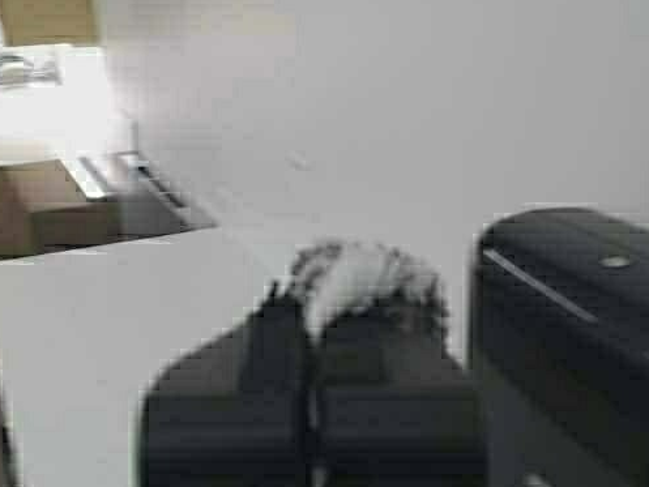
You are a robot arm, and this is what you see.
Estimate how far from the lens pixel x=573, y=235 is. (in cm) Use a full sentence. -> The estimated depth of pixel x=573, y=235 from the camera is 69.9 cm.
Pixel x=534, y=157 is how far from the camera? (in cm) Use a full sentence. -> Pixel x=534, y=157 is at a depth of 82.3 cm.
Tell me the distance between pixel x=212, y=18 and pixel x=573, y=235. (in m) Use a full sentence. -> Pixel x=212, y=18 and pixel x=573, y=235 sit about 1.170 m from each other.
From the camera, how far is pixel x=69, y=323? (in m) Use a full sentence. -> From where the picture was taken, pixel x=69, y=323 is about 1.498 m away.
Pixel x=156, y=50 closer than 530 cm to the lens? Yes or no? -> yes
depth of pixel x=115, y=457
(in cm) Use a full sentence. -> Along the camera's viewing axis, pixel x=115, y=457 is 112.5 cm out.
